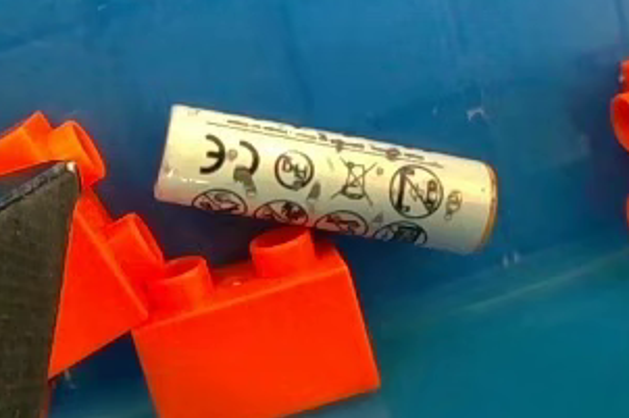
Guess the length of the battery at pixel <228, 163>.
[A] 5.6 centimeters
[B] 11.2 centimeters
A
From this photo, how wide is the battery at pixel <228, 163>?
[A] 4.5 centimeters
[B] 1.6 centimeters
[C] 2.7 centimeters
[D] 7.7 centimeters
B
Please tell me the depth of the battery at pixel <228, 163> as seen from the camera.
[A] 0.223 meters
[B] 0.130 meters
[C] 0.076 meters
B
